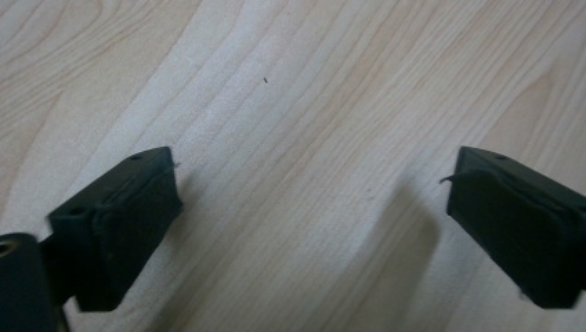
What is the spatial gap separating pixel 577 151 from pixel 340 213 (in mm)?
97

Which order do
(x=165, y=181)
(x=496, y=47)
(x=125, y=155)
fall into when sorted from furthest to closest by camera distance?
(x=496, y=47), (x=125, y=155), (x=165, y=181)

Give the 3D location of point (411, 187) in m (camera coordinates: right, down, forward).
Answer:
(0.041, 0.007, 0.105)

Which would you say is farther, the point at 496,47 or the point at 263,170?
the point at 496,47

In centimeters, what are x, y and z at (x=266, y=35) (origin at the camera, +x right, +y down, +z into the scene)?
(-1.1, -5.2, 11.8)

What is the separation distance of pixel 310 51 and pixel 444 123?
5.8 centimetres

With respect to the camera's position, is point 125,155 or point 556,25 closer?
point 125,155

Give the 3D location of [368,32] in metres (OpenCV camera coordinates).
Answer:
(0.031, -0.055, 0.122)

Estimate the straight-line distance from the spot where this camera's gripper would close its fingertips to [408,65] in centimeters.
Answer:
5.6

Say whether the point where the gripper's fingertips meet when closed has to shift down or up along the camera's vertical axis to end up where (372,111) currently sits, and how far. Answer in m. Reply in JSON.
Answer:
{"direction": "up", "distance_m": 0.022}

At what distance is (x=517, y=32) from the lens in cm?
12.9

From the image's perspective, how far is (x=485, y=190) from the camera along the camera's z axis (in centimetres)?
7.6

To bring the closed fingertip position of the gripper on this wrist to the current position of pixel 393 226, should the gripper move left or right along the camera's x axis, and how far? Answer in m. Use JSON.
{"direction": "right", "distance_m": 0.024}

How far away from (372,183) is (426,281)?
0.118ft

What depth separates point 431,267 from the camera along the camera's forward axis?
0.098 meters

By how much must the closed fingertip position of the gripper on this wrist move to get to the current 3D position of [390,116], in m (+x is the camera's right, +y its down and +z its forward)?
(0.027, -0.020, 0.001)

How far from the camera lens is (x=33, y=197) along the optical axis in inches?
3.72

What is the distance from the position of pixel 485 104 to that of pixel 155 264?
132 millimetres

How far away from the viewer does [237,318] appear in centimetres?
8.9

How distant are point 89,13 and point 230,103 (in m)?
0.067

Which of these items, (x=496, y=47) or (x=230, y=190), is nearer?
(x=230, y=190)

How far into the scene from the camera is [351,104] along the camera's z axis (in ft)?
0.368

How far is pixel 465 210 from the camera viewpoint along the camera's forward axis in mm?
85

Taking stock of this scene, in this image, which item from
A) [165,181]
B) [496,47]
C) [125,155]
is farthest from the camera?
[496,47]

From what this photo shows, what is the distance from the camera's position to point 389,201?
103 mm

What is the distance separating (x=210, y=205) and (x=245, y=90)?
1.71 inches

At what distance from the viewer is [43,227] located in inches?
3.63
